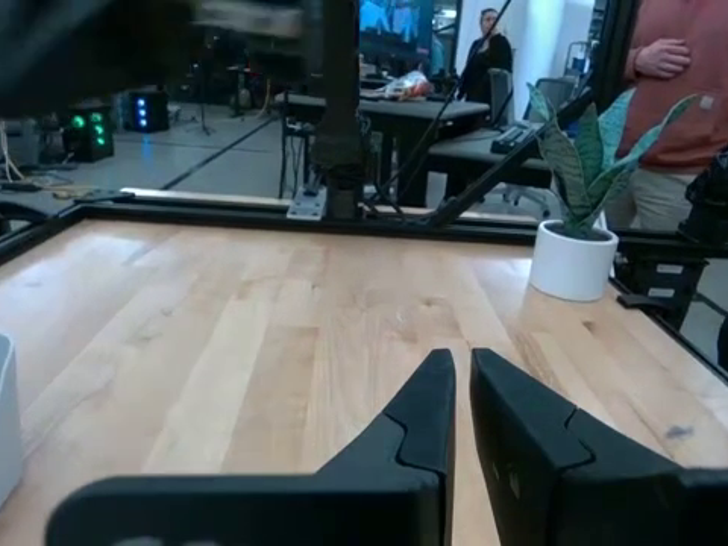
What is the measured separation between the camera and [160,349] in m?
0.442

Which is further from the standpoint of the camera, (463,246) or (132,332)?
(463,246)

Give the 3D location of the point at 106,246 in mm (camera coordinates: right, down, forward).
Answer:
(-327, -34, 660)

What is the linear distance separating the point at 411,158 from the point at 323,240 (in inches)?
23.36

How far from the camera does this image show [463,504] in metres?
0.296

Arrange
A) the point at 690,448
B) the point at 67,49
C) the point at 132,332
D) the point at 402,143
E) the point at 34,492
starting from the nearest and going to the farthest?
the point at 67,49, the point at 34,492, the point at 690,448, the point at 132,332, the point at 402,143

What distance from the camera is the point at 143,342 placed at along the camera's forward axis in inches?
17.75

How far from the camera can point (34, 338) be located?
0.445 metres

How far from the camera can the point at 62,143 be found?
448.7cm

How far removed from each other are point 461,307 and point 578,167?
0.683 ft

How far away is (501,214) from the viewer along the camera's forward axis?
0.868 m

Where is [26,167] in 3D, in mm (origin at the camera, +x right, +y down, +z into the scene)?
(-2793, -876, 4353)

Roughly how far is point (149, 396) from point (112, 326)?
12.4 centimetres

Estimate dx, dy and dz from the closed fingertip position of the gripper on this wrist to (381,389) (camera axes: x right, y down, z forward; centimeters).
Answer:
(-0.6, 7.5, 29.5)

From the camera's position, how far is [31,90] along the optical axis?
0.182m

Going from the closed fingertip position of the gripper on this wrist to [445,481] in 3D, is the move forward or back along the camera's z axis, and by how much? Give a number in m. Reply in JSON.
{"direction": "back", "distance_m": 0.046}

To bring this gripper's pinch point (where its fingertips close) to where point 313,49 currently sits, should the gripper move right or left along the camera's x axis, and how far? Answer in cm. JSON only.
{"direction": "left", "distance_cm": 4.4}

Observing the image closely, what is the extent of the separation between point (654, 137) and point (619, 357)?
0.245 metres

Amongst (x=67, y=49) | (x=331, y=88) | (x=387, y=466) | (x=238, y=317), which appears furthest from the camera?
(x=331, y=88)

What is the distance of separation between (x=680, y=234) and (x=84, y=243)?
91.7 centimetres

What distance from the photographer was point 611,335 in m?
0.505

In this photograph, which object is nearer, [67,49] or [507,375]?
[507,375]

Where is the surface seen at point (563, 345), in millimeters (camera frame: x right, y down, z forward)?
(202, 73, 479)

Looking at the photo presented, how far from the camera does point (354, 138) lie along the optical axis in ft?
2.284

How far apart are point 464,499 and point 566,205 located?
0.401m

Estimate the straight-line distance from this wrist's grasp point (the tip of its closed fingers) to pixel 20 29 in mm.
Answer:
189

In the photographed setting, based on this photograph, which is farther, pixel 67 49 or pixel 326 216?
pixel 326 216
